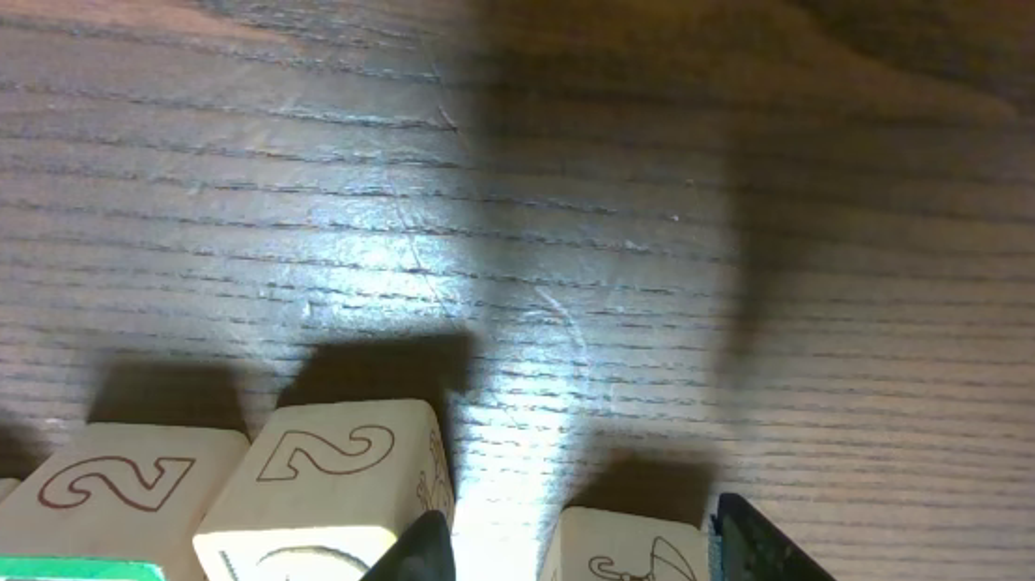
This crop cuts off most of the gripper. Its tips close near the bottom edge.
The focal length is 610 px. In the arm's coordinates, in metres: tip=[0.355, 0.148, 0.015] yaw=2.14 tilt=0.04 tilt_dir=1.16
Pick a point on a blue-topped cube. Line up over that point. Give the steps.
Blue-topped cube: at (619, 572)
Where the gripper would land: (565, 455)
Offset right in the picture ≈ 0.009 m
Offset up in the picture ≈ -0.013 m
Picture right, in the arm's axes = (cos(yaw), sin(yaw)) = (cos(2.14), sin(2.14)) = (-0.539, 0.842)
Picture up, in the arm's axes = (-sin(yaw), cos(yaw)) = (-0.842, -0.539)
Move = offset right × picture right + offset up × picture up = 0.009 × (-0.539, 0.842) + (-0.013) × (-0.842, -0.539) = (0.006, 0.015) m
Target = tip + move = (0.355, 0.148) + (0.006, 0.015) = (0.361, 0.163) m
Distance to move = √(0.006² + 0.015²) = 0.016 m
Already lined up (within 0.02 m)? 0.016 < 0.02, so yes
